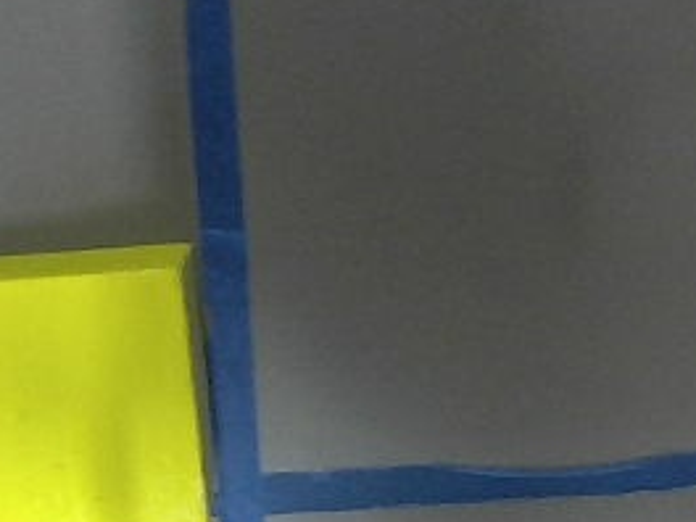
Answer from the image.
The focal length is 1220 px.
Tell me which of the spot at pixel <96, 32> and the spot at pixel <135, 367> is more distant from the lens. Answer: spot at pixel <96, 32>
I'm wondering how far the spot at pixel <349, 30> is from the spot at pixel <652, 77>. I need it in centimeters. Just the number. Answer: 6.7
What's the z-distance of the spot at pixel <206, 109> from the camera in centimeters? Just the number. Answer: 26.7
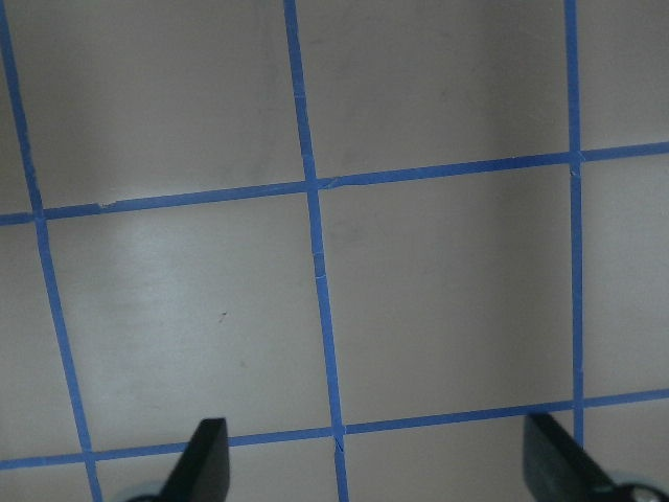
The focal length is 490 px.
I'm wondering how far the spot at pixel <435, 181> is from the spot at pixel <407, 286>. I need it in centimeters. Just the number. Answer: 10.0
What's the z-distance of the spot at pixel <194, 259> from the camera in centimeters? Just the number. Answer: 44.9
